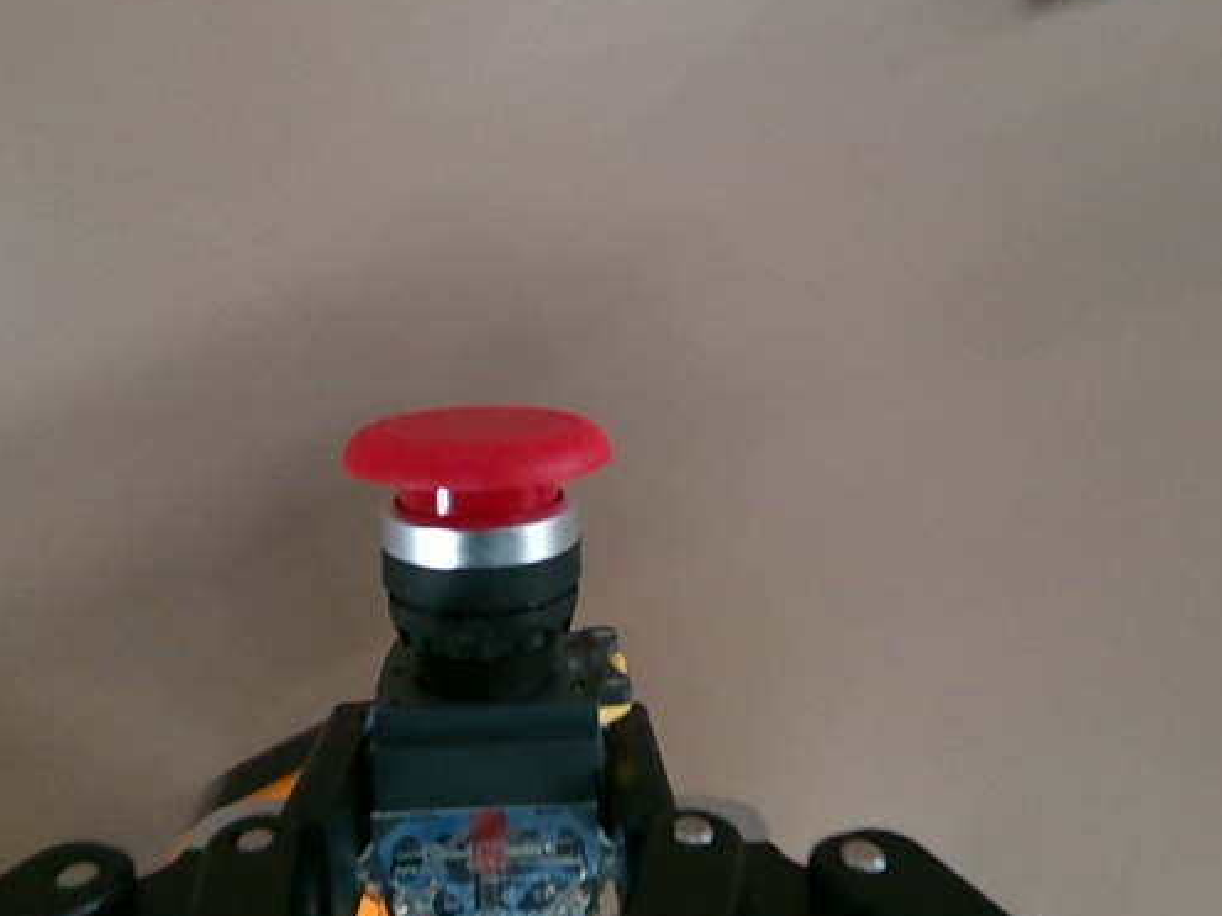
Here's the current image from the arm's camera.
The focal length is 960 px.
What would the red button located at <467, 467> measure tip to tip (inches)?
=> ~1.4 in
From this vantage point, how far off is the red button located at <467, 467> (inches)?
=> ~5.0 in
